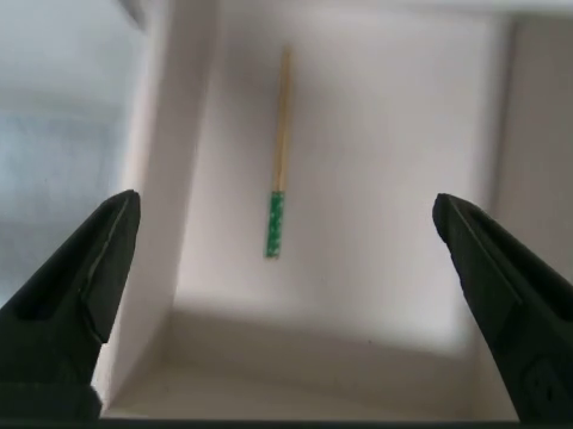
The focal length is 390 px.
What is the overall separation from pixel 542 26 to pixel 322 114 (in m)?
0.202

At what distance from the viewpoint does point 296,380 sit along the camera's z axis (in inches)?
16.07

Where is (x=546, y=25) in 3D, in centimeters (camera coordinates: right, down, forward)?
(22.2, -16.3, 35.1)

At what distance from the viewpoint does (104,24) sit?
0.328m

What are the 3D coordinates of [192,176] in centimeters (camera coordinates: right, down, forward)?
(-9.9, -4.0, 40.8)

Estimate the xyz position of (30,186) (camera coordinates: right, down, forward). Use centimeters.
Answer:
(-53.7, -5.9, 78.7)

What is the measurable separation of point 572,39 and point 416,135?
137mm

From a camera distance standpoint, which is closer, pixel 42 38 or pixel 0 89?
pixel 42 38

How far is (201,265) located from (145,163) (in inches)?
6.30

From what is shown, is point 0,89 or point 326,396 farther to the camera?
point 0,89

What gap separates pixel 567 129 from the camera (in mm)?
312

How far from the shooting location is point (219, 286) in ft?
1.362

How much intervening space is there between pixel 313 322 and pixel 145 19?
0.325 metres

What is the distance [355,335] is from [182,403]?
18.1 cm

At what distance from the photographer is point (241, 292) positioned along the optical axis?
1.359ft

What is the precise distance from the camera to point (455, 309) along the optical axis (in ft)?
1.324

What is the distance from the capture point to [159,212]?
0.328 metres

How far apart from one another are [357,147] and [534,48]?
0.570 ft

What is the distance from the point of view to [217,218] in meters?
0.414

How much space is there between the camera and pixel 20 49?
1.303 ft
